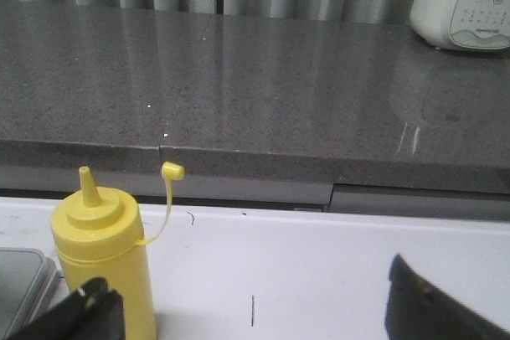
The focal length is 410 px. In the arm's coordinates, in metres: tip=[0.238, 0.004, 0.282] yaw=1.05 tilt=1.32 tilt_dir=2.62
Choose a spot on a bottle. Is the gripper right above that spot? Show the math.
Bottle: at (105, 252)
Spot straight below the gripper: below the picture
Offset right in the picture ≈ -0.097 m
Offset up in the picture ≈ 0.130 m
Picture right, in the arm's axes = (cos(yaw), sin(yaw)) = (cos(1.05), sin(1.05)) = (0.498, 0.867)
Picture up, in the arm's axes = (-sin(yaw), cos(yaw)) = (-0.867, 0.498)
Move = offset right × picture right + offset up × picture up = -0.097 × (0.498, 0.867) + 0.130 × (-0.867, 0.498) = (-0.161, -0.019) m
New position = tip + move = (0.238, 0.004) + (-0.161, -0.019) = (0.077, -0.015) m
Distance to move = √((-0.161)² + (-0.019)²) = 0.162 m
Lined up (within 0.02 m)? 0.162 ≥ 0.02, so no
